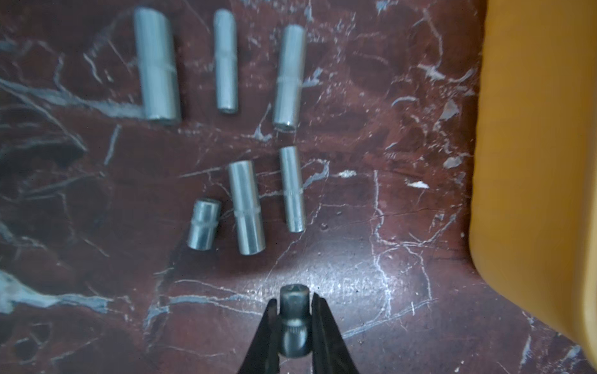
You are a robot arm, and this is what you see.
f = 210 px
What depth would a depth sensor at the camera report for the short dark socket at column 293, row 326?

3.4 inches.

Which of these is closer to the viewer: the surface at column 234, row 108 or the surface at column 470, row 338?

The surface at column 234, row 108.

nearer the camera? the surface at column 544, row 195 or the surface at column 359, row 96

The surface at column 544, row 195.

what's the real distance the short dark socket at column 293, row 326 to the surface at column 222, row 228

2.6 inches.

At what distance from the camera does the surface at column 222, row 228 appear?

5.0 inches.

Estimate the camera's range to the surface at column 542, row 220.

3.8 inches.

